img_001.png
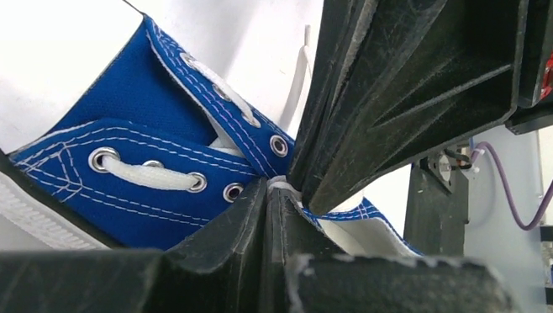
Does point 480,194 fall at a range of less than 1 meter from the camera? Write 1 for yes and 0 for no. 1
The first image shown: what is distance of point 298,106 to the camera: 0.255 meters.
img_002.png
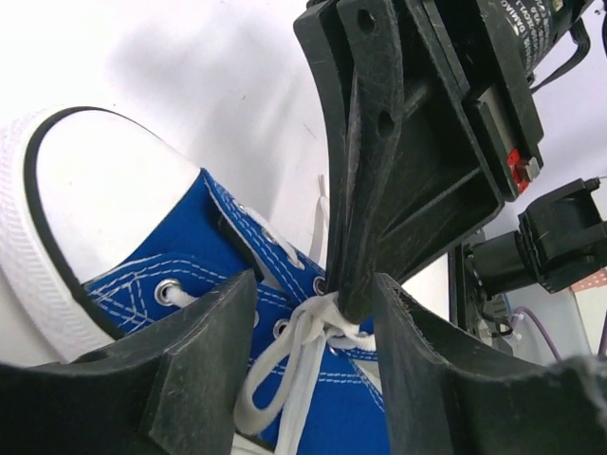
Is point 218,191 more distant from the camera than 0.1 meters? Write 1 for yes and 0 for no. 1
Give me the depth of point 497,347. Roughly 0.429 meters.
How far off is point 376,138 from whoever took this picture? 0.145 meters, roughly.
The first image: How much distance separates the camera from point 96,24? 0.123 meters, roughly.
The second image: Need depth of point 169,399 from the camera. Estimated at 0.071 meters.
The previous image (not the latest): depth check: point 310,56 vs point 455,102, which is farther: Point 310,56 is further.
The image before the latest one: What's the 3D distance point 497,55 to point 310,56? About 0.174 meters.
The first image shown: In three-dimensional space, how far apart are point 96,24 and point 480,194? Approximately 0.513 meters.
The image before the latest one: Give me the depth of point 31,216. Depth: 0.120 meters.
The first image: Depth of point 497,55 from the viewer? 0.110 meters.
